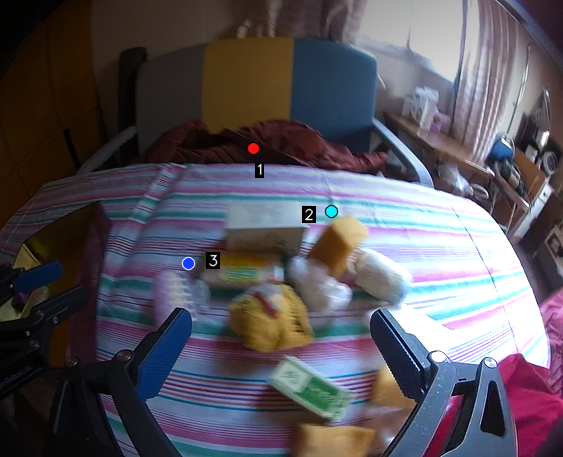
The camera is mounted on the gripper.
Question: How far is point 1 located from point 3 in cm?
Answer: 35.3

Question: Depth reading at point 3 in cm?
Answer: 26.2

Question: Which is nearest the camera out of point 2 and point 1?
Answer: point 2

